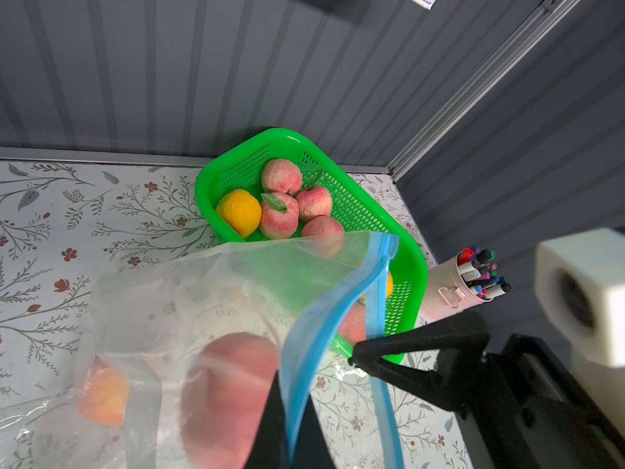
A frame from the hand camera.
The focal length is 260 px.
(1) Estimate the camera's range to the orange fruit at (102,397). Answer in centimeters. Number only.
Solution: 24.5
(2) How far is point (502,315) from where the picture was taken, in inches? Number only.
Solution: 24.7
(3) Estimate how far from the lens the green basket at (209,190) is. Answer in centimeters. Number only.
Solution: 35.6
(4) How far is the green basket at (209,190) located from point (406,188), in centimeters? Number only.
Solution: 61.7
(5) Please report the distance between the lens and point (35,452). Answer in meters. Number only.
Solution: 0.232
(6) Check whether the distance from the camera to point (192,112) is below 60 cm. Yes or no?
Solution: Yes
